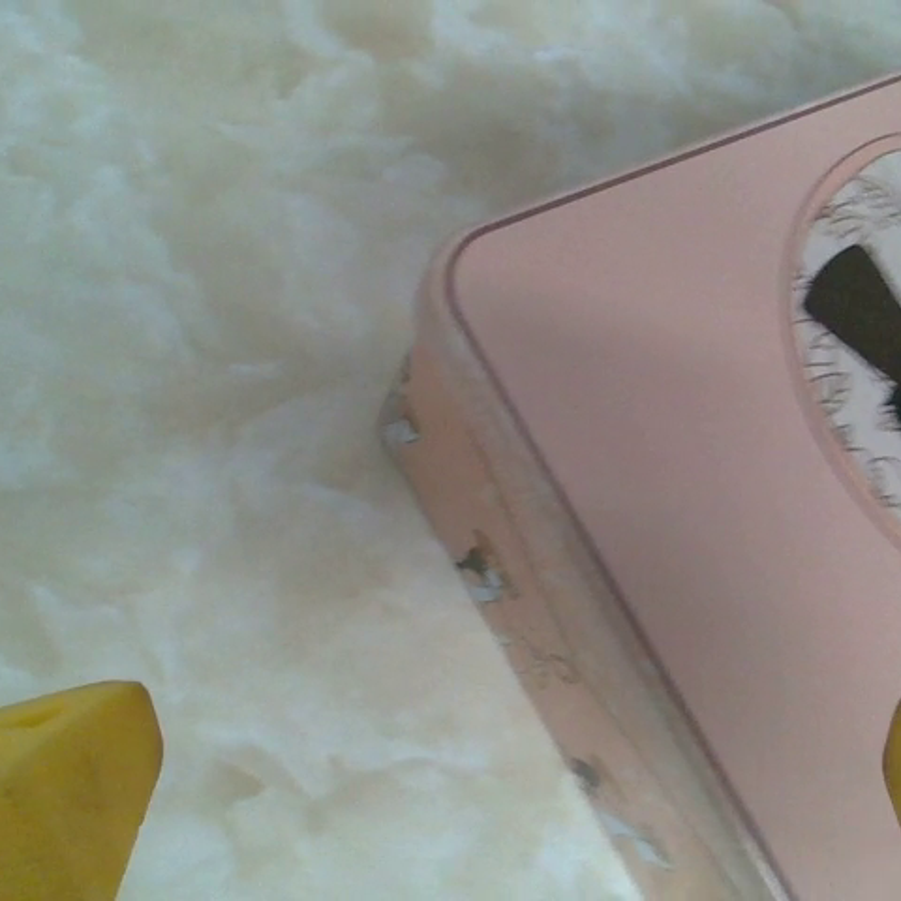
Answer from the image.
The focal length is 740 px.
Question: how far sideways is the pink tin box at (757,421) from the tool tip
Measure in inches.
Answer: 1.9 to the right

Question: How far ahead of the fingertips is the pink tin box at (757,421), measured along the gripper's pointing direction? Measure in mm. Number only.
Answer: 68

